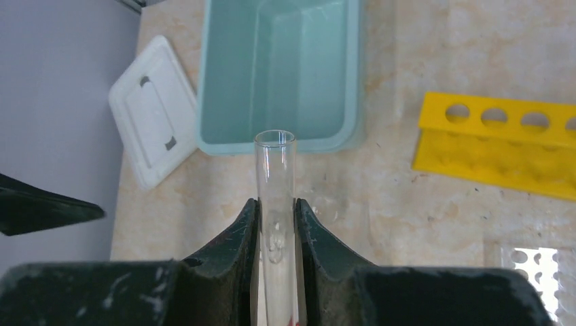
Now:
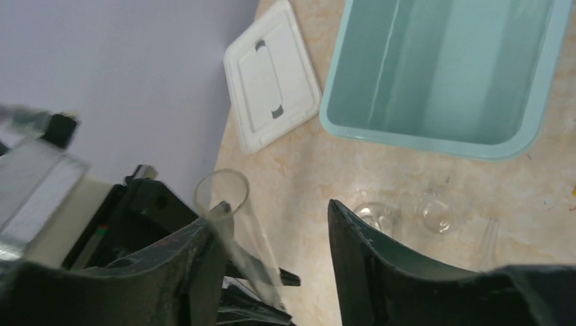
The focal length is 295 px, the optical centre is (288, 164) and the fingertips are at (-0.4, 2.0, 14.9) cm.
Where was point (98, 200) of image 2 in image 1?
out of view
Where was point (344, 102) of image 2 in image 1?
[219, 122]
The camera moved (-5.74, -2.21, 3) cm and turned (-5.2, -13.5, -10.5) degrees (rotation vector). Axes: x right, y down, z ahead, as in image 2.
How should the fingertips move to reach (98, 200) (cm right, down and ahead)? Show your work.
In image 1: out of view, so can't triangulate
Depth ~ 15.3 cm
Right of the camera ~ -10.0 cm
Down from the camera ~ 1.8 cm
From the fingertips = (right, down, depth) - fingertips = (-10.0, 1.8, 15.3) - (-0.4, 2.0, 14.9) = (-9.6, -0.2, 0.4) cm
Would closing now pinch that exact spot? no
